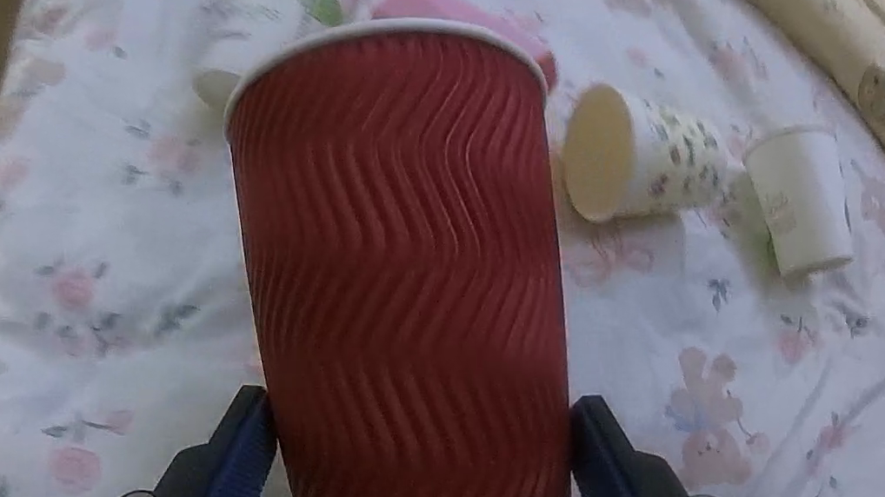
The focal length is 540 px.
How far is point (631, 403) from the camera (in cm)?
23.9
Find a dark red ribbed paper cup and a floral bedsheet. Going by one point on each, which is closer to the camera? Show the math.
Dark red ribbed paper cup: pixel (390, 148), depth: about 9.4 cm
Floral bedsheet: pixel (101, 344), depth: about 21.3 cm
Comparison: 9.4 < 21.3
Answer: dark red ribbed paper cup
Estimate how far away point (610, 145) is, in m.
0.243
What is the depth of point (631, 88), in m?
0.330
